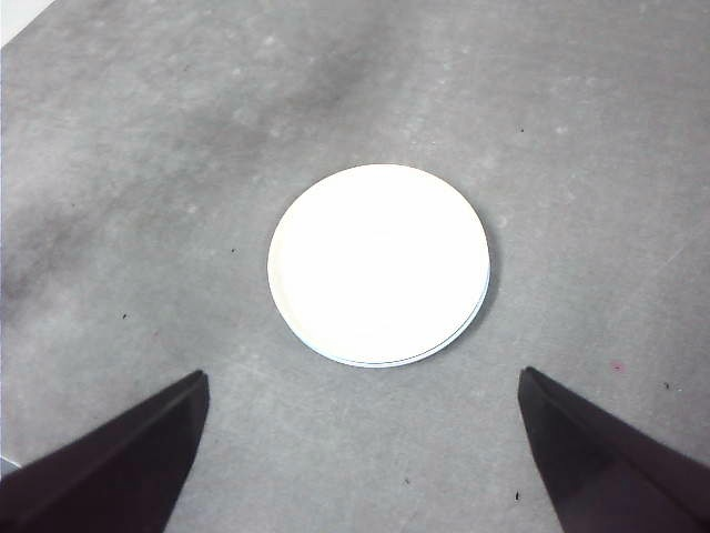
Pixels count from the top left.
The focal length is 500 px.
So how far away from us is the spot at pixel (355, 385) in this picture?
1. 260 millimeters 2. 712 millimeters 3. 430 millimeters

3.

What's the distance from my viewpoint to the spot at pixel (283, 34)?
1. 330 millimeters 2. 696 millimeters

2.

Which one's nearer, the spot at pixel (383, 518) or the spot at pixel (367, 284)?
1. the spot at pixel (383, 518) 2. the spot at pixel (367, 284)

1.

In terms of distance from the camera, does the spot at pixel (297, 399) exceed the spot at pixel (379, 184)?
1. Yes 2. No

2.

